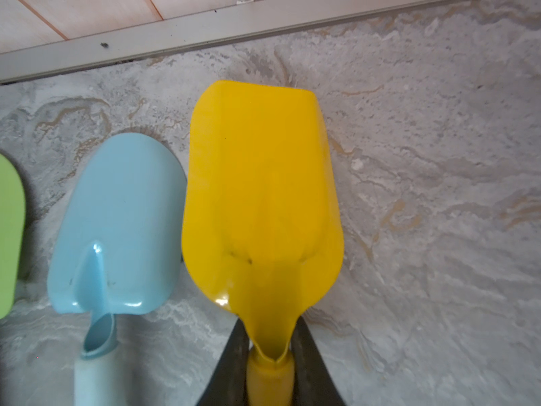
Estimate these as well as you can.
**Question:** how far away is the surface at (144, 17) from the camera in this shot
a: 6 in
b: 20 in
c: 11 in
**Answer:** a

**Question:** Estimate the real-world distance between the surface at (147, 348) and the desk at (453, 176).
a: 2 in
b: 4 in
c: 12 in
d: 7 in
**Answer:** d

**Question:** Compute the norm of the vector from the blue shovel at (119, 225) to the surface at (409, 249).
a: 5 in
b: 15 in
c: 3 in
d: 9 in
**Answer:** a

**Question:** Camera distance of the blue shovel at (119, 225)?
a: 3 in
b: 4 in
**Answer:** b

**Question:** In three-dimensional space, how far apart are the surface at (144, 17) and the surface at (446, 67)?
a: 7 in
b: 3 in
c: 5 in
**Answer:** a

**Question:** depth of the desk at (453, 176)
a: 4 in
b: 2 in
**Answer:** a

